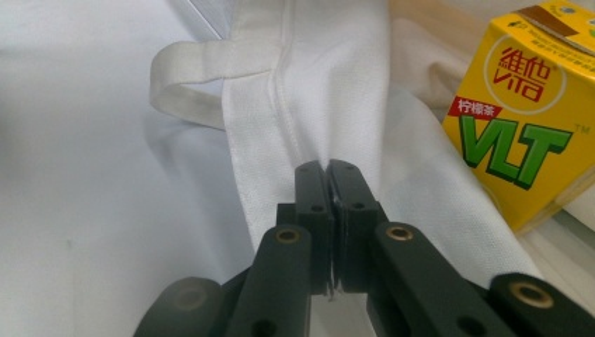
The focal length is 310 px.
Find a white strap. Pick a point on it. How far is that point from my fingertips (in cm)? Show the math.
Where the fingertips would meet: at (321, 186), depth ≈ 11.2 cm
White strap: at (188, 62), depth ≈ 19.2 cm
Forward = object depth − fingertip depth = 19.2 − 11.2 = 8.0 cm
Right of the fingertips ≈ -7.7 cm
Down from the fingertips ≈ -7.3 cm
Total distance = √(forward² + right² + down²) = √(8.0² + (-7.7)² + (-7.3)²) = 13.3 cm
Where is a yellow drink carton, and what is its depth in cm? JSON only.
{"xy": [519, 122], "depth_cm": 13.9}
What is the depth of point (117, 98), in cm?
24.1
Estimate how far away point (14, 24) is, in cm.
29.9
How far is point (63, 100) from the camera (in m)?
0.236
